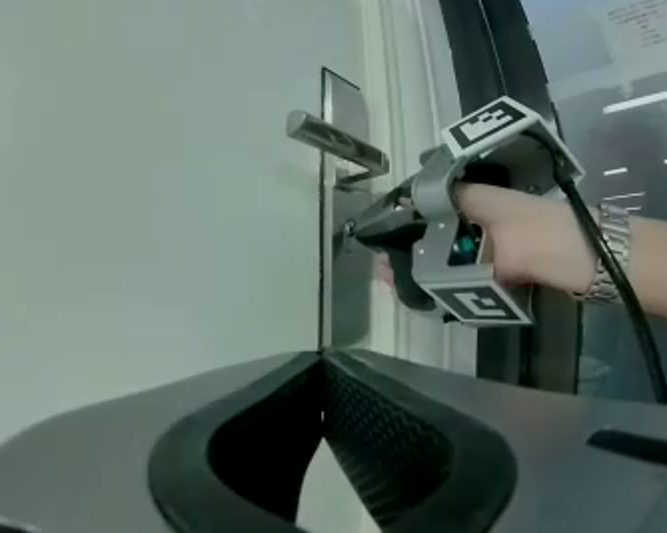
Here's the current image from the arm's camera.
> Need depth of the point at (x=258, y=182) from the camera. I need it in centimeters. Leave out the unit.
26.1
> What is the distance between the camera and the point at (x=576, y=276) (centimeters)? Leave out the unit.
15.2
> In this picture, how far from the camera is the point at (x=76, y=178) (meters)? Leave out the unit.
0.157
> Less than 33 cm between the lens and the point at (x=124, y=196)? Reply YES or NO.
YES
